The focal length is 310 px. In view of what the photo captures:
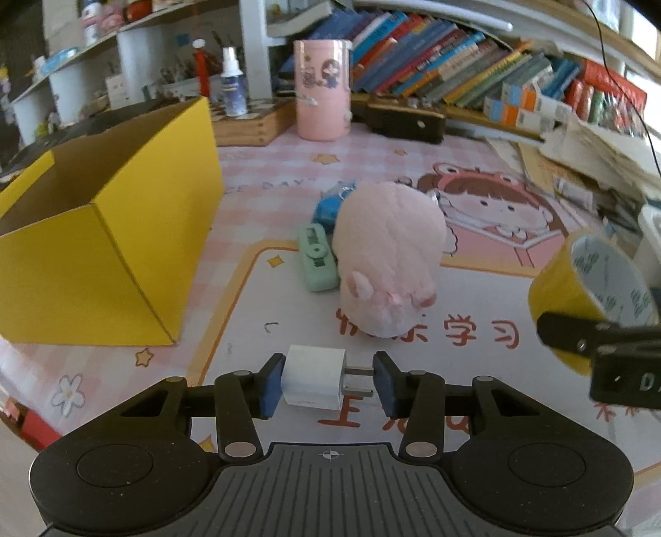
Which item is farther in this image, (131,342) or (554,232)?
(554,232)

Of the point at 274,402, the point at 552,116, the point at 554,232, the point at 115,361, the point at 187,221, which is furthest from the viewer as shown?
the point at 552,116

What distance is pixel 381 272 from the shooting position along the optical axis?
6.31 inches

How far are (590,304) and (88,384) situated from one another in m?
0.313

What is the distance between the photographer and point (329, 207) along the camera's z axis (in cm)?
25.3

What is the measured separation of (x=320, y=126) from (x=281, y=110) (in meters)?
0.092

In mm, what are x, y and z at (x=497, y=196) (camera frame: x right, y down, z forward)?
(204, -109, 332)

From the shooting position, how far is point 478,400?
0.080m

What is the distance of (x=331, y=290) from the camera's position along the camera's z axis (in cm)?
22.8

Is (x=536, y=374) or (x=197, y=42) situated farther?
(x=197, y=42)

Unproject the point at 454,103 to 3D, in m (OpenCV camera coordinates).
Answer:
(0.247, -0.365, 0.512)

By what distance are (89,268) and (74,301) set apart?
0.041 metres

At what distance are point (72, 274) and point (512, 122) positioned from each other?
66.2 centimetres

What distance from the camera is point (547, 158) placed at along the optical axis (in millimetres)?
415

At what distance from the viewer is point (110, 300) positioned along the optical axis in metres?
0.152

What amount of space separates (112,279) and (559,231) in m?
0.422

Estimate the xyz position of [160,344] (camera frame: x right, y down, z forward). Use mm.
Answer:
(-121, 42, 189)

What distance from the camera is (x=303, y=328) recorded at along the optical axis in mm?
205

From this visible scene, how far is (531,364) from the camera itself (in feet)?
0.586

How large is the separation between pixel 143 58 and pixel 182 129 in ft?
2.355

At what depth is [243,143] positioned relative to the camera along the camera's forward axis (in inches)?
16.86

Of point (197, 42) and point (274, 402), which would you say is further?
point (197, 42)

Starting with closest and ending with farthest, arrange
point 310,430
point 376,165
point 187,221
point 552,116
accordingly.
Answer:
point 310,430 → point 187,221 → point 376,165 → point 552,116
